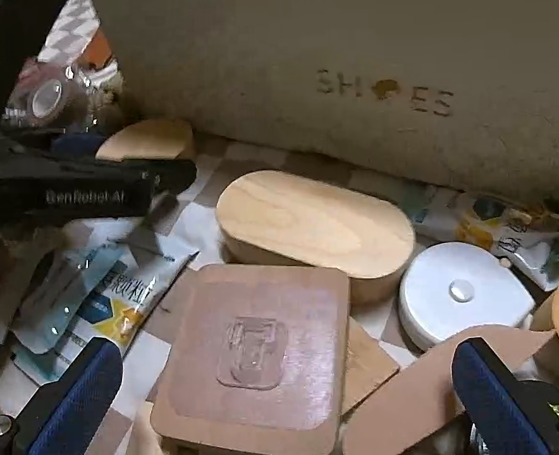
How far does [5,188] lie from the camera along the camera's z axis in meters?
0.117

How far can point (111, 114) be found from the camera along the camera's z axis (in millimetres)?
256

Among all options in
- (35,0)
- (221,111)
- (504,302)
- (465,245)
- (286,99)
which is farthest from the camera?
(221,111)

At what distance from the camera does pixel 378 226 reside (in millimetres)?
164

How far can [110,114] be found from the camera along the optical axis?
256 mm

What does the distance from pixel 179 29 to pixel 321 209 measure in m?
0.125

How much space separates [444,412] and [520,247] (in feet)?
0.270

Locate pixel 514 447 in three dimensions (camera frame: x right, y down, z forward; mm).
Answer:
(54, 51, 68)

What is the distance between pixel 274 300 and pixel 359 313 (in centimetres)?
4.2

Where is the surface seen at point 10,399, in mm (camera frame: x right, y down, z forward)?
(-135, 85, 147)

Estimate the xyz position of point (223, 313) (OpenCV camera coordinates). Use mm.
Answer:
(-21, 33, 146)

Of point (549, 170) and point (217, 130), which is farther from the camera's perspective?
point (217, 130)

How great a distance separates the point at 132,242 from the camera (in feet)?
0.640

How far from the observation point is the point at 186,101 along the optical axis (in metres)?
0.235

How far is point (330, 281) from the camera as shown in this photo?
14.6 cm

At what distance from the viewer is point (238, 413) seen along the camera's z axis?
0.120 meters

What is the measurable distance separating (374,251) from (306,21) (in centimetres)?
10.3

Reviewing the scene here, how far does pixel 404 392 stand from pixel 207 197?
0.145m

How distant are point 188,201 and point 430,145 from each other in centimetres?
13.2

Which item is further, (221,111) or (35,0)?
(221,111)

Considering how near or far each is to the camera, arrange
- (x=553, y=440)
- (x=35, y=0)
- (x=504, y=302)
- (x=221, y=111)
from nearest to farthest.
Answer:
(x=553, y=440)
(x=35, y=0)
(x=504, y=302)
(x=221, y=111)

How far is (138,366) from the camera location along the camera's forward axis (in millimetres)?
156

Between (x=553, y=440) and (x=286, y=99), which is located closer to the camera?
(x=553, y=440)
